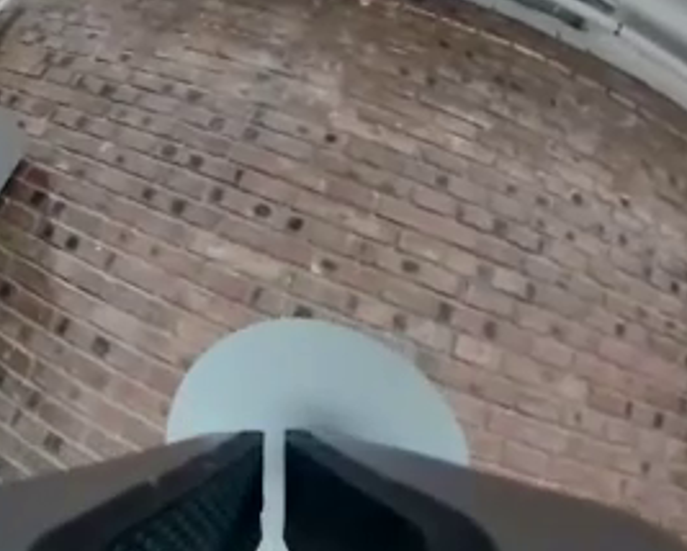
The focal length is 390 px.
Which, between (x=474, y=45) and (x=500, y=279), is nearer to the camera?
(x=500, y=279)

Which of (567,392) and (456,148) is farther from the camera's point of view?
(456,148)

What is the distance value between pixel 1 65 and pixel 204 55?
2.247 ft

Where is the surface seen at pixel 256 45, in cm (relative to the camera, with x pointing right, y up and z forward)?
(-22.6, 63.7, 94.0)

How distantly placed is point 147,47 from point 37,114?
0.37 m

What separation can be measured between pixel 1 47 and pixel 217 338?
119.9cm

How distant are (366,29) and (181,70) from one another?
1.807 ft

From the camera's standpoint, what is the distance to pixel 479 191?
0.92m

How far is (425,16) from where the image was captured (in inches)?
41.92

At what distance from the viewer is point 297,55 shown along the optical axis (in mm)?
950

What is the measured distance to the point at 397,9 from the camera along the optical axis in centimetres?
105.6

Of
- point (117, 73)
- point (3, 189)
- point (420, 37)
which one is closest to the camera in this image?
point (3, 189)

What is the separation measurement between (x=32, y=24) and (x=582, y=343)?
72.67 inches

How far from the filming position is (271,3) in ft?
3.25

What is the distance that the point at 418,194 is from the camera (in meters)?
0.90

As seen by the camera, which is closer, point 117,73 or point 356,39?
point 117,73

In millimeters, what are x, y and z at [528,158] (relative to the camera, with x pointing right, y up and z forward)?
(496, 297, 974)

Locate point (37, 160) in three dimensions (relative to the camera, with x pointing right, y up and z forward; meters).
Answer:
(-0.767, 0.280, 0.764)

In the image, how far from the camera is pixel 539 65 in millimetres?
1083

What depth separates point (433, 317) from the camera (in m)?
0.83

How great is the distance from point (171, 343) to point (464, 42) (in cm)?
115.9

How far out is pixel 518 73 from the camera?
1.06 metres

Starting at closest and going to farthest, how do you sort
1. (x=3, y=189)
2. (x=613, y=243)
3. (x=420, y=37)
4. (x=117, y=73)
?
(x=3, y=189) < (x=117, y=73) < (x=613, y=243) < (x=420, y=37)
